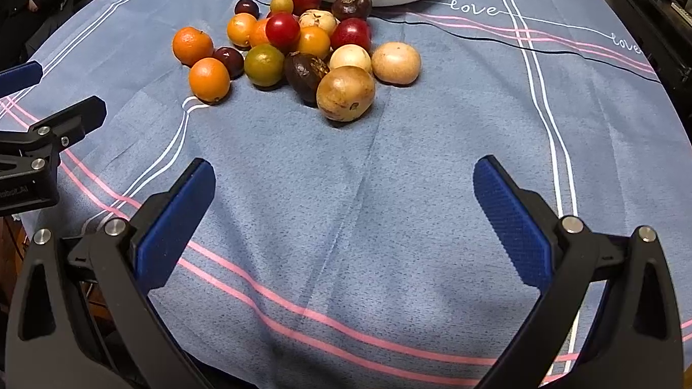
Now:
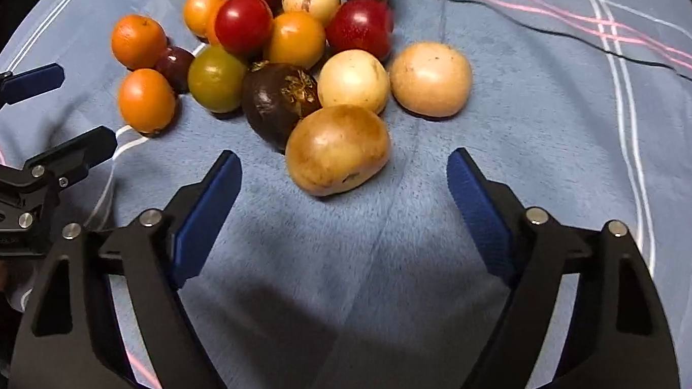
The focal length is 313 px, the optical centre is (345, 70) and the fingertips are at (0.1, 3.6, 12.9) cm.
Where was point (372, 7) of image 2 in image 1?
[359, 23]
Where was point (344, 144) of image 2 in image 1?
[352, 80]
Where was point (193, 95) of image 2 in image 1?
[247, 75]
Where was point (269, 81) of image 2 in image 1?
[303, 60]
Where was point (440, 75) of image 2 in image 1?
[401, 58]
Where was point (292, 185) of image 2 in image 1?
[317, 120]
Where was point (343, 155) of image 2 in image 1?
[352, 85]
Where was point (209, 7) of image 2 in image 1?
[249, 25]
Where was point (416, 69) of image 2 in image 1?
[386, 54]
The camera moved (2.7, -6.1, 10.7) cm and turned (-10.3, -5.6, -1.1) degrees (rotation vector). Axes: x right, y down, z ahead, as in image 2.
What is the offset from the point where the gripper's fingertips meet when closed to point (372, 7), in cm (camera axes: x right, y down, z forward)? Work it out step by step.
Match in image 1: (359, 23)
Lens distortion: small
With the camera's turn undone = (359, 23) rotated by (10.3, 5.6, 1.1) degrees = (393, -37)
Shift in y = -37 - 7 = -44 px
Pixels from centre = -37 - 70 = -107 px
Depth = (focal length * move down - pixels from centre * move ahead) / shift = (313 * (-6.1) - (-107) * 10.7) / (-44) = (-1909.3 - (-1144.9)) / (-44) = -764.4 / (-44) = 17.4 cm
Right of the camera = (x - centre x) * depth / focal length = (372 - 345) * 17.4 / 313 = 1.5 cm
Down from the camera = (y - centre y) * depth / focal length = (7 - 70) * 17.4 / 313 = -3.5 cm
From the fingertips = (right, down, depth) - fingertips = (1.5, -3.5, 17.4) - (0.1, 3.6, 12.9) = (1.4, -7.1, 4.5) cm
Between the fingers? no
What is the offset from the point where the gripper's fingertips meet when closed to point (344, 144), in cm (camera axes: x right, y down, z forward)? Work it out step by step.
Match in image 1: (352, 80)
Lens distortion: small
With the camera's turn undone = (352, 80) rotated by (10.3, 5.6, 1.1) degrees = (383, 24)
Shift in y = 24 - 144 = -120 px
Pixels from centre = 24 - 70 = -46 px
Depth = (focal length * move down - pixels from centre * move ahead) / shift = (313 * (-6.1) - (-46) * 10.7) / (-120) = (-1909.3 - (-492.2)) / (-120) = -1417.1 / (-120) = 11.8 cm
Right of the camera = (x - centre x) * depth / focal length = (344 - 345) * 11.8 / 313 = 0.0 cm
Down from the camera = (y - centre y) * depth / focal length = (144 - 70) * 11.8 / 313 = 2.8 cm
From the fingertips = (right, down, depth) - fingertips = (0.0, 2.8, 11.8) - (0.1, 3.6, 12.9) = (-0.1, -0.8, -1.1) cm
Between the fingers? maybe
